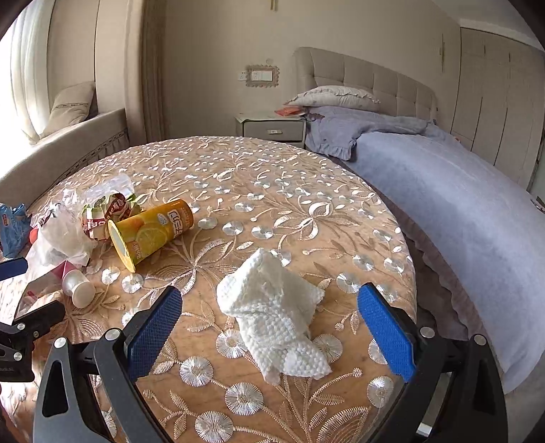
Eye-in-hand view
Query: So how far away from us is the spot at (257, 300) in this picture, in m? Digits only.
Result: 0.134
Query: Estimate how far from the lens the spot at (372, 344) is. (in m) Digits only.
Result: 0.136
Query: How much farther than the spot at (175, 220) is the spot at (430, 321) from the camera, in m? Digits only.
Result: 0.432
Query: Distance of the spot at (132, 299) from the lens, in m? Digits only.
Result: 0.161
